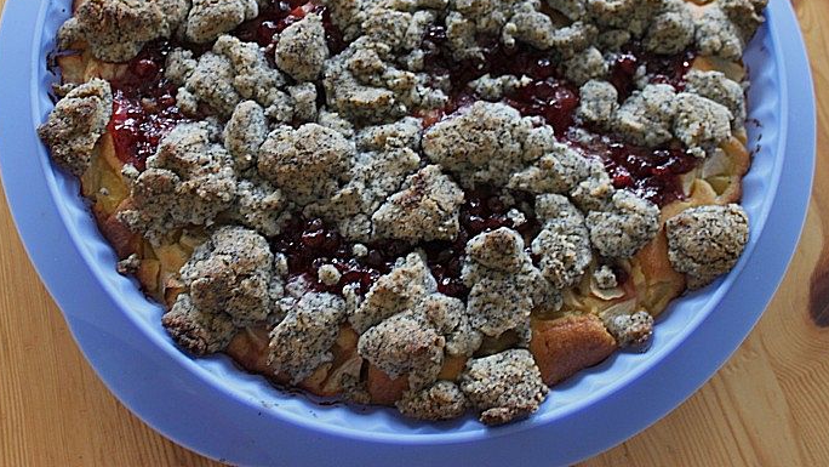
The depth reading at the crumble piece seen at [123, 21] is 581 millimeters.
